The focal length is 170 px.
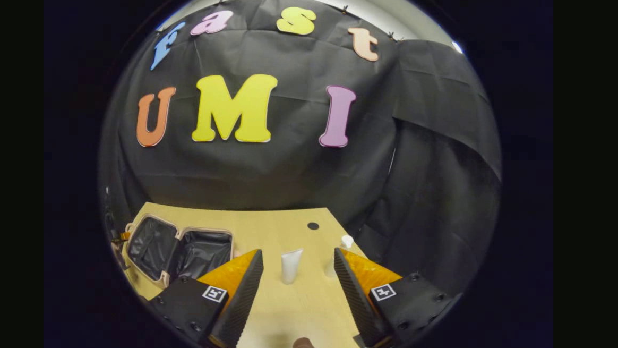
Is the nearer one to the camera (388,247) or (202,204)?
(202,204)

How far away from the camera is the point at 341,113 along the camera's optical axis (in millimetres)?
747

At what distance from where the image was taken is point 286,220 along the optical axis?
2.558 ft

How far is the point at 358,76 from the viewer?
71.0 centimetres

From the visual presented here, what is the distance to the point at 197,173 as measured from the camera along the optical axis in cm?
65.8

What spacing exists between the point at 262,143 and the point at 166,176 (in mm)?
469

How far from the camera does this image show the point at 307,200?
0.876m

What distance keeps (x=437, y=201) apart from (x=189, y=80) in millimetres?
1333

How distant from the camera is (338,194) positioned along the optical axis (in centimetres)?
93.2

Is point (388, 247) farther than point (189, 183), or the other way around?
point (388, 247)

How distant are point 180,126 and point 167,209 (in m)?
0.452

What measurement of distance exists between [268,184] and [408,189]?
0.764 m

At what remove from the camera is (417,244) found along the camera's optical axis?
0.786 m

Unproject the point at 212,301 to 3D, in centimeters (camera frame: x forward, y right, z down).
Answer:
(5.1, -4.6, 6.9)

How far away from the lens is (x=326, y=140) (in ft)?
2.539

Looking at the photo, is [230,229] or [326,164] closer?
[230,229]

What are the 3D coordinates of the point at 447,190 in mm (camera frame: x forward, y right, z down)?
(675, 705, 71)

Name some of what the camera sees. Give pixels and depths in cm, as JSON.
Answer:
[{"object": "white tube", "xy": [291, 265], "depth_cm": 37.6}]
